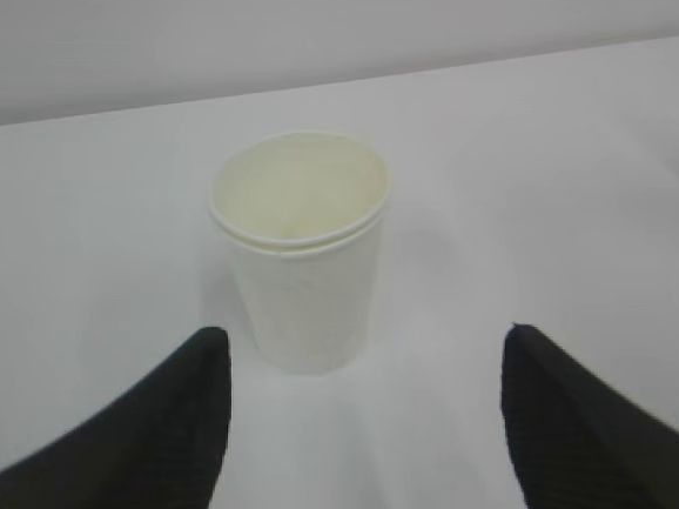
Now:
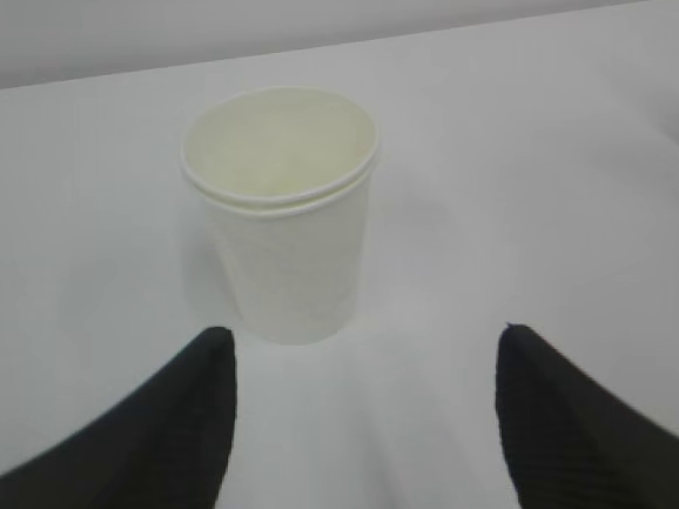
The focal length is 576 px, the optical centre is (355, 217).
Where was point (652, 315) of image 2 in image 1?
[655, 352]
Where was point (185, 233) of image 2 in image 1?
[206, 264]
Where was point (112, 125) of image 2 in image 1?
[137, 158]
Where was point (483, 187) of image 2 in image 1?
[492, 223]
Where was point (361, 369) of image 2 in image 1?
[373, 401]
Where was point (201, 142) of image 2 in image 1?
[226, 185]
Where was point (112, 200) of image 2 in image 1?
[137, 231]
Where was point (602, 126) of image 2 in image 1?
[608, 163]
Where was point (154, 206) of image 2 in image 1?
[177, 237]
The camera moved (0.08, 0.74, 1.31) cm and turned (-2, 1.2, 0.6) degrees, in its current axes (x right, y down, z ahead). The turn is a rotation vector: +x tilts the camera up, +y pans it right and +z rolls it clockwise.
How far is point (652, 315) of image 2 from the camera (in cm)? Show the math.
In image 1: (655, 352)
Lens distortion: small
Corrected for the turn = (655, 352) rotated by (2, -1.2, -0.6) degrees = (639, 327)
Parallax in x = 639 - 652 = -13 px
Pixels from centre = 639 - 355 = 284 px
Depth = (focal length × move right - pixels from centre × move ahead) / parallax = (576 × 0.08 - 284 × 1.31) / (-13) = (46.08 - 372.04) / (-13) = -325.96 / (-13) = 25.1 cm
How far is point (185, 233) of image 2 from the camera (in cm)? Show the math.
In image 1: (206, 264)
Lens distortion: small
Corrected for the turn = (206, 264) rotated by (2, -1.2, -0.6) degrees = (194, 246)
Parallax in y = 246 - 233 = 13 px
Pixels from centre = 246 - 217 = 29 px
Depth = (focal length × move down - pixels from centre × move ahead) / parallax = (576 × 0.74 - 29 × 1.31) / 13 = (426.24 - 37.99) / 13 = 388.25 / 13 = 29.9 cm
